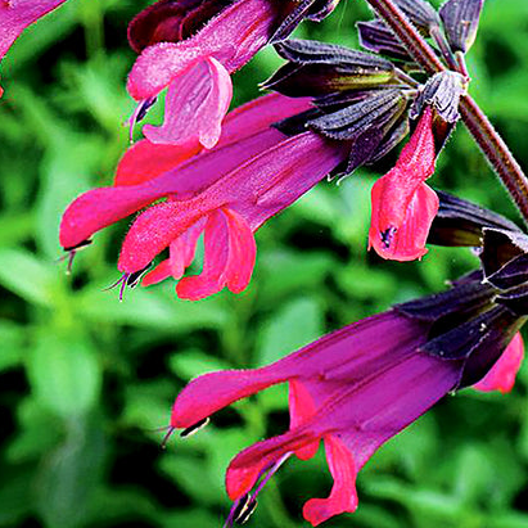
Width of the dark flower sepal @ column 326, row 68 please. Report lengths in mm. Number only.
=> 6
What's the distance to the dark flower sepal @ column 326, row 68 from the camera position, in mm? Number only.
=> 263
